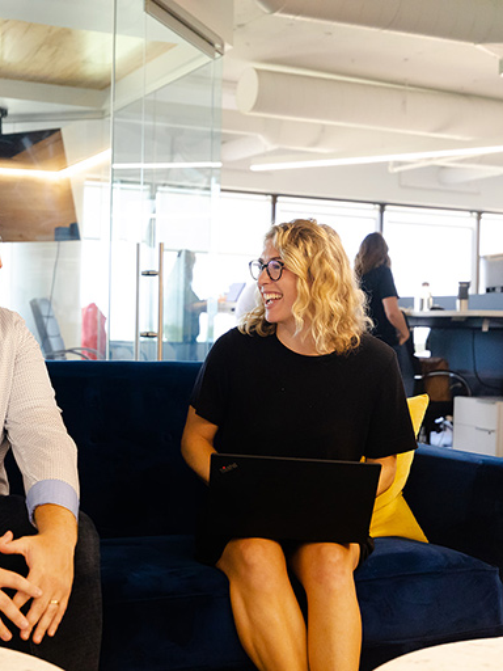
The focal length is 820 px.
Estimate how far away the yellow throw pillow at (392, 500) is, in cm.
212.5
